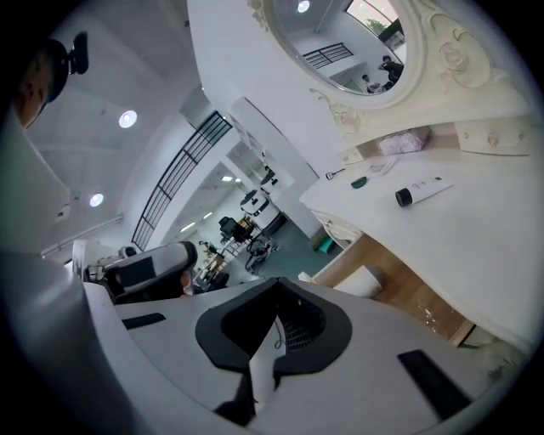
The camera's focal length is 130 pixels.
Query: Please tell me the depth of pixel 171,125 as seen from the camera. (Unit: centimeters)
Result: 278.0
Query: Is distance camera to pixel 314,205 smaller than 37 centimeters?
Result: No.
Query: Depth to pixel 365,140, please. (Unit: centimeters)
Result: 37.6
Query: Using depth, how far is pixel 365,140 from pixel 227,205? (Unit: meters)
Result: 4.460
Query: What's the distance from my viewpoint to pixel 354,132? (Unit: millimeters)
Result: 493
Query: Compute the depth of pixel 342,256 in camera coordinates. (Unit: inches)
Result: 12.4
